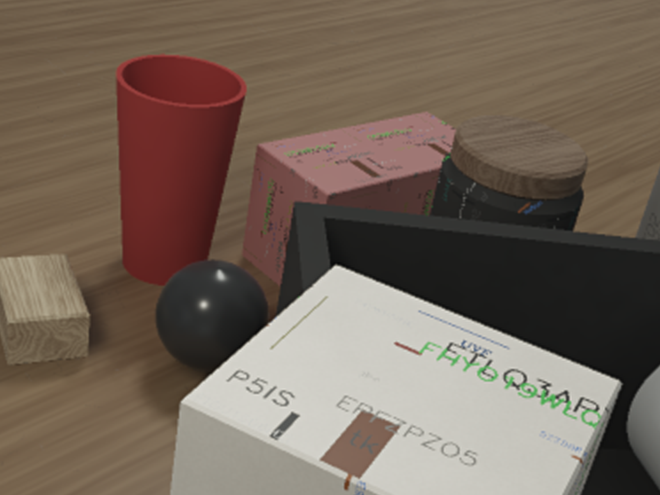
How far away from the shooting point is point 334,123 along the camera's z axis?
33.64 inches

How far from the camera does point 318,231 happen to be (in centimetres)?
45.8

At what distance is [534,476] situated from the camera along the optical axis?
20.9 centimetres

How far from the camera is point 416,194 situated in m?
0.636

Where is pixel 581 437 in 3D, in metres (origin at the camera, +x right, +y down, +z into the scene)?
(0.052, 0.039, 0.222)

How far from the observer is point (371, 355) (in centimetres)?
23.5

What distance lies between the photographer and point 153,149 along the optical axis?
1.876 ft

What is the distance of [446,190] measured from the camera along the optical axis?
0.538m

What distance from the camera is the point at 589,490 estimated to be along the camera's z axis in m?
0.521

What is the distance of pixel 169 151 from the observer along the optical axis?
57.1cm

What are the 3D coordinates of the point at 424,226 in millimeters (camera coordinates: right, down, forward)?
(42, -9, 477)
